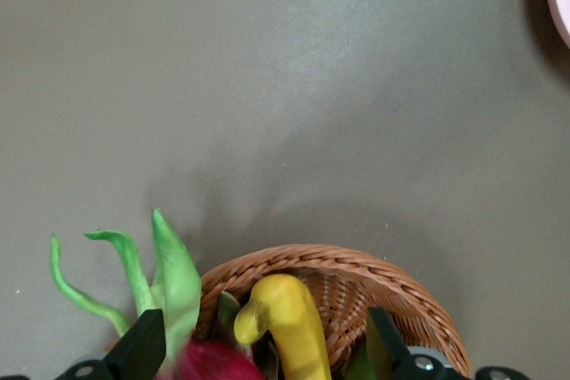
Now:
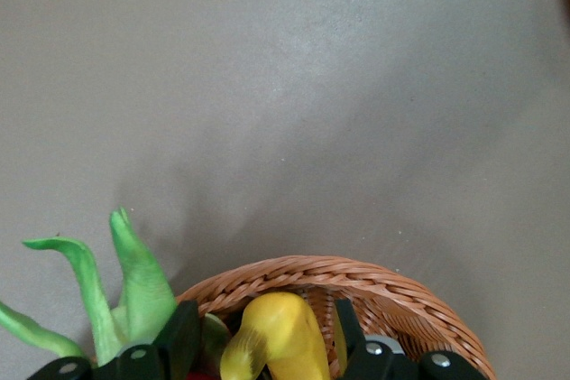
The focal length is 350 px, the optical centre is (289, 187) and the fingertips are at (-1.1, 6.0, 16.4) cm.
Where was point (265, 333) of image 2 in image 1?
[268, 304]
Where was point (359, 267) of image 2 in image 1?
[346, 253]
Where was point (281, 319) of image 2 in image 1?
[282, 294]
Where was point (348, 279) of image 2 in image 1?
[336, 262]
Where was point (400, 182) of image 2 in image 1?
[386, 183]
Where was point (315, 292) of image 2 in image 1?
[313, 277]
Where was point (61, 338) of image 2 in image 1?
[112, 309]
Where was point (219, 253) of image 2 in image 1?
[231, 244]
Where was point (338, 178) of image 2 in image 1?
[332, 180]
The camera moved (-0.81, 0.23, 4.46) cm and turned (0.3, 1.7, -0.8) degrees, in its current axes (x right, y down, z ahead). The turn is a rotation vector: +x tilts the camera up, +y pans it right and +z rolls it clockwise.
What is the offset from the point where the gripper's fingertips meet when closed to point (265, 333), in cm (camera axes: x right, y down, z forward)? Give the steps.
In image 1: (268, 304)
Lens distortion: small
With the camera's turn undone = (268, 304) rotated by (-0.3, -1.7, 0.8) degrees = (256, 306)
Parallax in y = 306 - 333 = -27 px
Pixels from centre = 306 - 187 = 119 px
Depth = (focal length · move down - pixels from centre · move ahead) / parallax = (350 · 0.23 - 119 · 4.46) / (-27) = (80.5 - 530.74) / (-27) = -450.24 / (-27) = 16.7 cm
Right of the camera = (x - centre x) · depth / focal length = (265 - 289) · 16.7 / 350 = -1.1 cm
Down from the camera = (y - centre y) · depth / focal length = (333 - 187) · 16.7 / 350 = 7.0 cm
Offset = (right, down, depth) - fingertips = (-1.1, 7.0, 16.7) - (-1.1, 6.0, 16.4) = (0.0, 1.0, 0.3) cm
Is that point where the fingertips would close? maybe
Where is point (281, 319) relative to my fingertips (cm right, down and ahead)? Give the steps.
In image 1: (282, 294)
Lens distortion: small
With the camera's turn undone = (282, 294) rotated by (-0.3, -1.7, 0.8) degrees = (270, 296)
Parallax in y = 296 - 319 = -23 px
Pixels from centre = 296 - 187 = 109 px
Depth = (focal length · move down - pixels from centre · move ahead) / parallax = (350 · 0.23 - 109 · 4.46) / (-23) = (80.5 - 486.14) / (-23) = -405.64 / (-23) = 17.6 cm
Right of the camera = (x - centre x) · depth / focal length = (281 - 289) · 17.6 / 350 = -0.4 cm
Down from the camera = (y - centre y) · depth / focal length = (319 - 187) · 17.6 / 350 = 6.6 cm
Offset = (right, down, depth) - fingertips = (-0.4, 6.6, 17.6) - (-1.1, 6.0, 16.4) = (0.7, 0.6, 1.2) cm
Is that point where the fingertips would close? maybe
